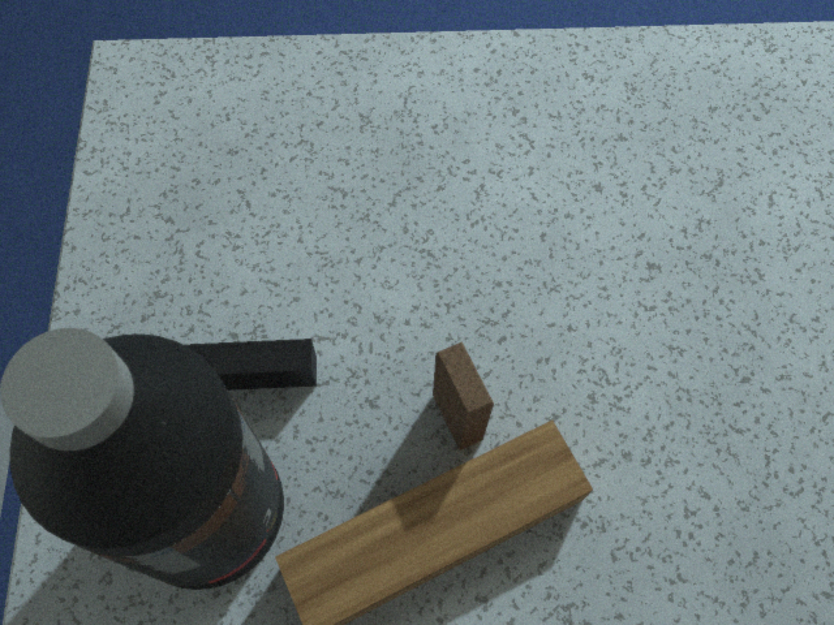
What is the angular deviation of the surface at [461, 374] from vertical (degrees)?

90

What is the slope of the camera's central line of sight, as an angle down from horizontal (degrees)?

66

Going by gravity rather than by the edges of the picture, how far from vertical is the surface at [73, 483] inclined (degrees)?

33

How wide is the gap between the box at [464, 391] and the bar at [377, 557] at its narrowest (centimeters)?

1.0

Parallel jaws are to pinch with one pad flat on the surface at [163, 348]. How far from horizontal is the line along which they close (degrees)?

33

